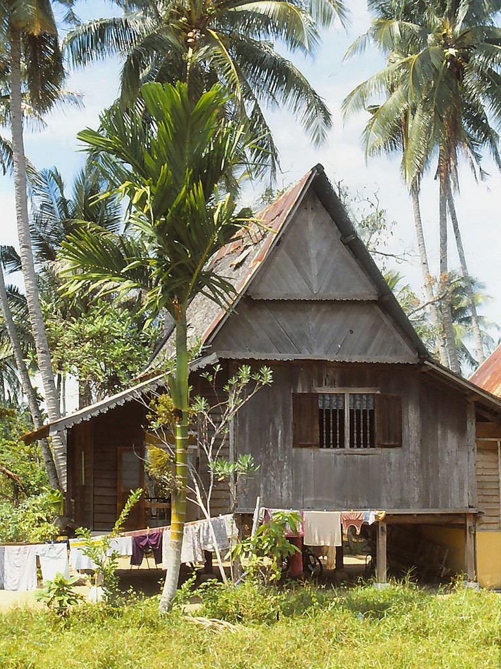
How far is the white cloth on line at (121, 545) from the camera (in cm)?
1279.7
